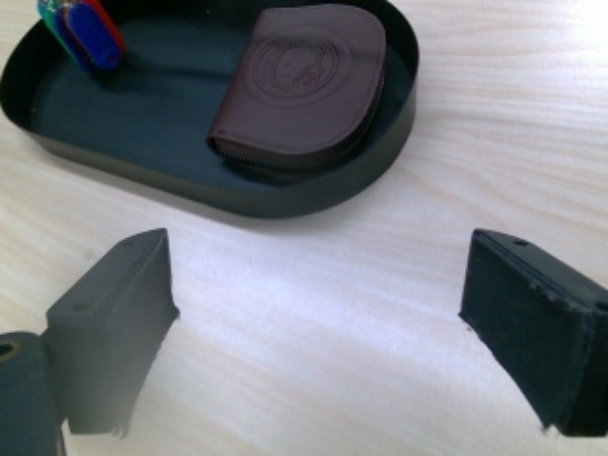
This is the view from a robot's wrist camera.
### Estimate the camera's range to the surface at (432, 232). (Unit: centimetres) Tell me briefly.
The surface at (432, 232) sits about 20.1 centimetres away.

### Estimate the distance from the camera to the surface at (390, 356). (Unit: centimetres) Tell me briefly.
It's about 17.9 centimetres away.

### How much distance separates the camera from the surface at (477, 346)? (Unit: centimetres) Tell me briefly.
I'd say 17.5 centimetres.

### Estimate how far the surface at (154, 118) lies from the surface at (390, 356) in the physical scene. (Unit: centimetres) Tell me briefly.
Roughly 21.0 centimetres in a straight line.

### How far off is the surface at (71, 97) from whoever took this picture? (Unit: centimetres) Tell me briefly.
30.2 centimetres from the camera.

### Of the surface at (249, 246) and the surface at (135, 259), which one is farther from the camera? Tell me briefly.
I'd go with the surface at (249, 246).

### How far away from the viewer does the surface at (154, 118) sit? (Unit: centimetres) Tell me briefly.
Roughly 27.2 centimetres from the viewpoint.

